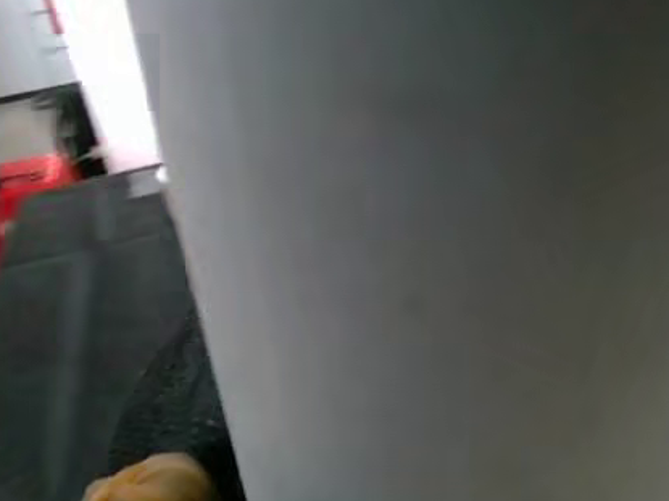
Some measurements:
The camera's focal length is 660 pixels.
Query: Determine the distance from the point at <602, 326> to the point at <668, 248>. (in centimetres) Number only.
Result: 0.7
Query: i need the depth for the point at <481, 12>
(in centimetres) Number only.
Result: 3.6
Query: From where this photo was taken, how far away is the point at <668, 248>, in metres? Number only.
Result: 0.043
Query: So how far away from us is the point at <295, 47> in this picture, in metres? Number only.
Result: 0.040
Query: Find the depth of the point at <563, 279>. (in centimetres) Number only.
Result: 4.4
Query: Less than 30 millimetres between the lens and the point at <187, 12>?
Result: Nope.
